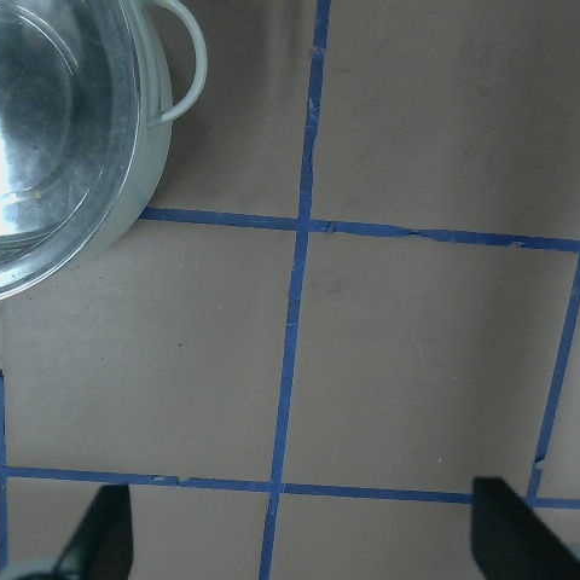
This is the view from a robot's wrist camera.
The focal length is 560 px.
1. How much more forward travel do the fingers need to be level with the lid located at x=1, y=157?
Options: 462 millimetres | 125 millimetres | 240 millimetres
240 millimetres
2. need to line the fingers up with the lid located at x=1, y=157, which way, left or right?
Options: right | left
left
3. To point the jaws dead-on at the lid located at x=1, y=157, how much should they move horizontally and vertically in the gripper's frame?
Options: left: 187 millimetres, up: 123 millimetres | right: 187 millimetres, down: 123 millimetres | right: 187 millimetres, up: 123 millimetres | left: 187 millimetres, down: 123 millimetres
left: 187 millimetres, up: 123 millimetres
